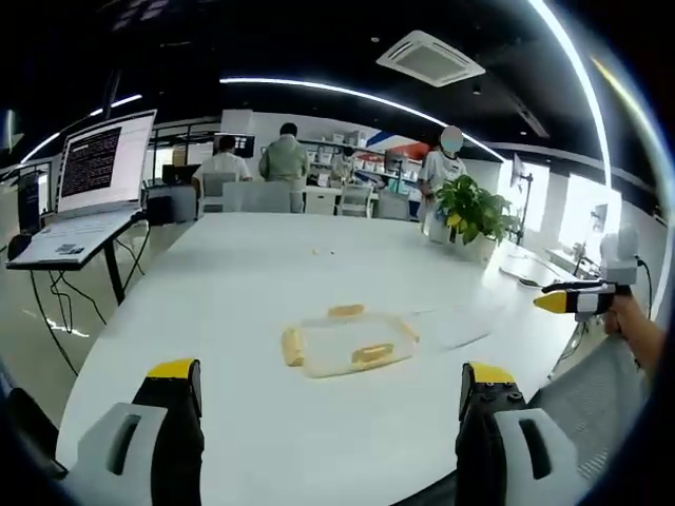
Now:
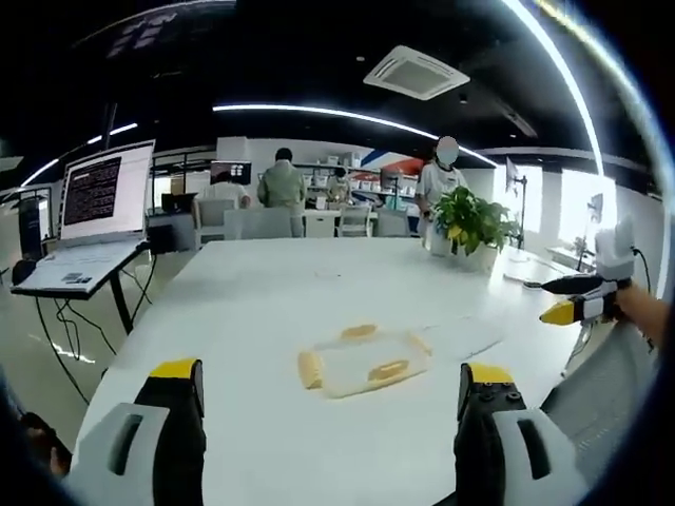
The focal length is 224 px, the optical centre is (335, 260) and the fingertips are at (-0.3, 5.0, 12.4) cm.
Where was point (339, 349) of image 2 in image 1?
[324, 327]
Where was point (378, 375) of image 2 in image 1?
[361, 358]
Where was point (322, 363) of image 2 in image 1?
[304, 341]
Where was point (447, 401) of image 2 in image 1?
[430, 390]
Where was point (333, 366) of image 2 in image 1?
[316, 344]
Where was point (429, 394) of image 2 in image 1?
[415, 382]
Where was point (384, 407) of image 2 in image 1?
[367, 391]
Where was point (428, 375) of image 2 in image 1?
[414, 362]
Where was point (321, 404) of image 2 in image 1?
[302, 383]
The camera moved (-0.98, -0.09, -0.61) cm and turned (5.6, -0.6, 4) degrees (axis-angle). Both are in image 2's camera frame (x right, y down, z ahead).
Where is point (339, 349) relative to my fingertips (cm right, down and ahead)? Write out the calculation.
Same point in image 1: (324, 327)
Lens distortion: small
Without the rotation = (324, 327) rotated by (-5.6, 0.6, -4) degrees = (332, 352)
Shift in x = 332 - 339 = -7 px, too small to triangulate
Depth ≈ 33.1 cm
Right of the camera ≈ 0.6 cm
Down from the camera ≈ 14.0 cm
Offset = (right, down, depth) - fingertips = (0.6, 14.0, 33.1) - (-0.3, 5.0, 12.4) = (0.9, 9.0, 20.7) cm
Between the fingers? no
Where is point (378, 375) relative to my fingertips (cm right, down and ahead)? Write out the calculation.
Same point in image 1: (361, 358)
Lens distortion: too large to triangulate
Depth ≈ 26.2 cm
Right of the camera ≈ 5.6 cm
Down from the camera ≈ 15.2 cm
Offset = (right, down, depth) - fingertips = (5.6, 15.2, 26.2) - (-0.3, 5.0, 12.4) = (5.9, 10.2, 13.8) cm
Between the fingers? no
